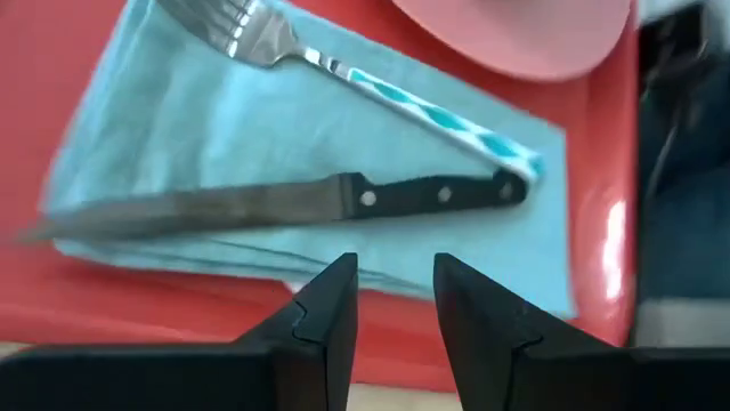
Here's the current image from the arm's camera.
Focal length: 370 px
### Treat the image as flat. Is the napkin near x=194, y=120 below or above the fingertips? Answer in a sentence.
The napkin near x=194, y=120 appears above the fingertips in the image.

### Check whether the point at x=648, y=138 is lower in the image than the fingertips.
No.

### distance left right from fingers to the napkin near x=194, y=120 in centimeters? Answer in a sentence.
The lateral move that lines the hand up with the napkin near x=194, y=120 is 8 centimeters left.

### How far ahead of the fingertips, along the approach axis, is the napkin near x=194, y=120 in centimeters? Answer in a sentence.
Ignoring sideways offset, the napkin near x=194, y=120 is ahead of the fingertips along the gripper's pointing direction by 5 centimeters.

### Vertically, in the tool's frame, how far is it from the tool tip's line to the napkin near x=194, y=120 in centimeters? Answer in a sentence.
In the wrist camera image, the vertical offset of the napkin near x=194, y=120 from the gripper's pointing line is 4 centimeters up.

